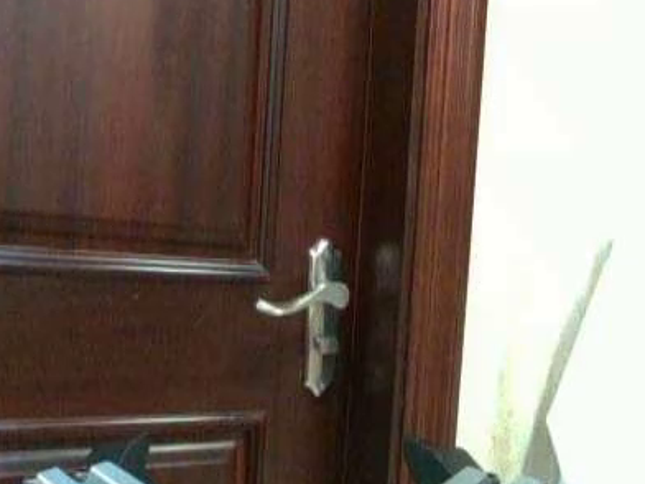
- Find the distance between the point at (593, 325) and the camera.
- About 74.7 cm from the camera.
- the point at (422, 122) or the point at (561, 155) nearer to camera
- That would be the point at (422, 122).
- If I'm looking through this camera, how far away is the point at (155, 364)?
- Its depth is about 60.6 cm.
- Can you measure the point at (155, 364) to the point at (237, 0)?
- That's roughly 33.7 cm.
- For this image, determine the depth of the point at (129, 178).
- The point at (129, 178) sits about 58.5 cm away.
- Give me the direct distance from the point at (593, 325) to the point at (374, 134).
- Roughly 34.7 cm in a straight line.
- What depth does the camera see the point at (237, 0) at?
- Maybe 63.4 cm.
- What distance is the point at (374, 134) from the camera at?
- 68.9 cm, roughly.
